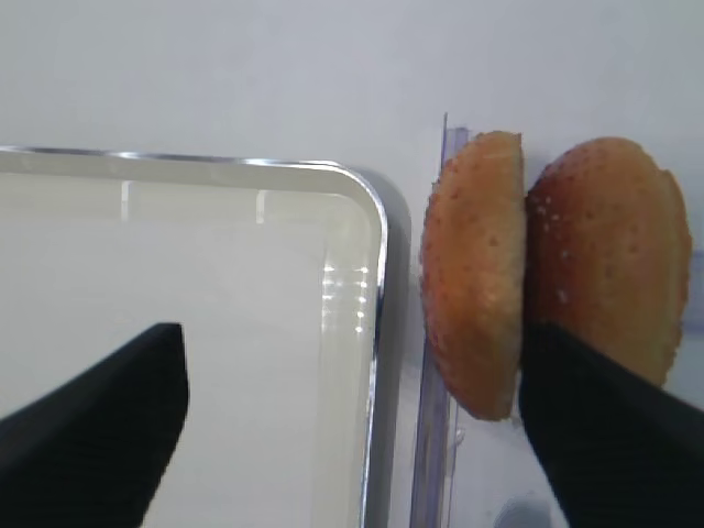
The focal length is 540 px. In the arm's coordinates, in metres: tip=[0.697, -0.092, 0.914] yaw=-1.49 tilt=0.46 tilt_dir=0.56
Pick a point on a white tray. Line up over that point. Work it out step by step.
White tray: at (369, 331)
Where the gripper would land: (412, 308)
Error right in the image ≈ -0.019 m
Error up in the image ≈ -0.012 m
Image right, in the arm's axes = (cos(yaw), sin(yaw)) = (cos(-1.49), sin(-1.49)) = (0.081, -0.997)
Image up, in the arm's axes = (-sin(yaw), cos(yaw)) = (0.997, 0.081)
Move = error right × image right + error up × image up = -0.019 × (0.081, -0.997) + (-0.012) × (0.997, 0.081) = (-0.014, 0.018) m
Target = tip + move = (0.697, -0.092) + (-0.014, 0.018) = (0.683, -0.074) m
Distance to move = √((-0.014)² + 0.018²) = 0.023 m
Lined up before the move (within 0.02 m)? 0.023 ≥ 0.02, so no
